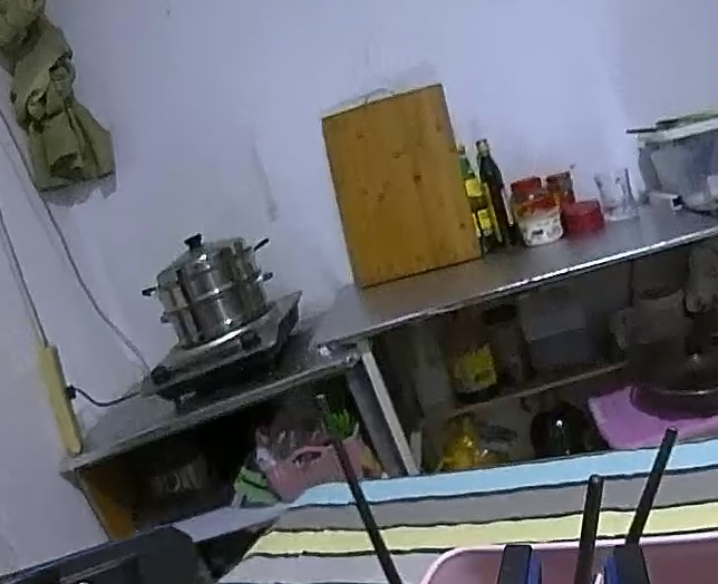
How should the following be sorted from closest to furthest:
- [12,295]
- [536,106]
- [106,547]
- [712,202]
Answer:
[106,547] → [712,202] → [12,295] → [536,106]

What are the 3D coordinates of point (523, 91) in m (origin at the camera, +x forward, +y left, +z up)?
(1.607, -0.377, 0.497)

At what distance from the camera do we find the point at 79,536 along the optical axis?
137.0 centimetres

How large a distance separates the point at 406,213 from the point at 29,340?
3.060 ft

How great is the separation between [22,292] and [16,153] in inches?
14.70

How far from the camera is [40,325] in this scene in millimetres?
1504

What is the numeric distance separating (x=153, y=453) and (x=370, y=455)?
56.5 centimetres

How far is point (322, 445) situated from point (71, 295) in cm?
79.7

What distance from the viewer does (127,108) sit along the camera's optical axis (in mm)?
1729

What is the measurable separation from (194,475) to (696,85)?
1.54 meters

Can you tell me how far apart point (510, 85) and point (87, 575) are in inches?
63.64

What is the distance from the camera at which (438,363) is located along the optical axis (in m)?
1.60

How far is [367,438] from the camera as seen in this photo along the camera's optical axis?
53.24 inches

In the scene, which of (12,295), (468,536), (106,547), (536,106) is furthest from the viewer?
(536,106)

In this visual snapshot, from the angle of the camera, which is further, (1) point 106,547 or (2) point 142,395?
(2) point 142,395

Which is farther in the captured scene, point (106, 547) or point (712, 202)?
point (712, 202)

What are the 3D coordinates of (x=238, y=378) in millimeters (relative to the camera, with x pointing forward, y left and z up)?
(1383, 250, -166)

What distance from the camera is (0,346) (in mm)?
1347

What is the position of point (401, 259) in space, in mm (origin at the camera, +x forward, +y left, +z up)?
(1654, -102, 78)

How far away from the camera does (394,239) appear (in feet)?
5.43

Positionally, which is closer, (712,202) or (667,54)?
(712,202)

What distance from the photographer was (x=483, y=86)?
1618 mm

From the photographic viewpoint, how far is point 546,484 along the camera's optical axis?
583mm
